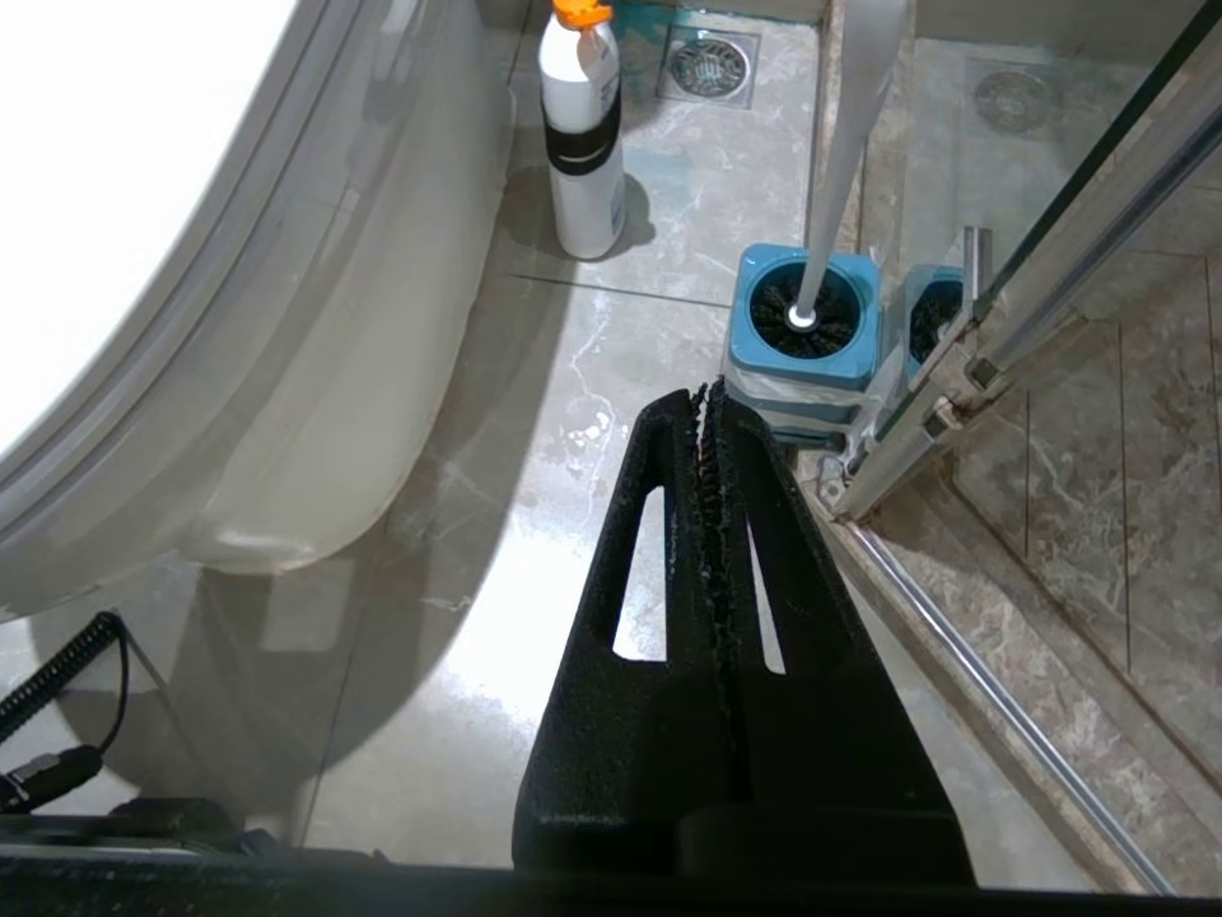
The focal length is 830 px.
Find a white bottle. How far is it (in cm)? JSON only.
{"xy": [581, 46], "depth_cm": 56.7}
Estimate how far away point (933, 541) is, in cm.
64.5
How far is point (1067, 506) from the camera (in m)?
0.667
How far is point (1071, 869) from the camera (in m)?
0.592
